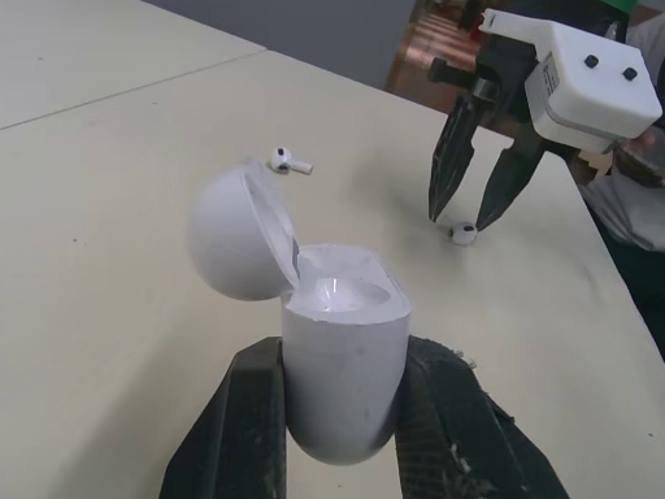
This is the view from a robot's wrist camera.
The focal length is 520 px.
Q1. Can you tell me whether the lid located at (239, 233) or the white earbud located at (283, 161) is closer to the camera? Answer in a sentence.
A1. The nearer one is the lid.

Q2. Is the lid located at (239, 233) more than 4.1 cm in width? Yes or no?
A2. No.

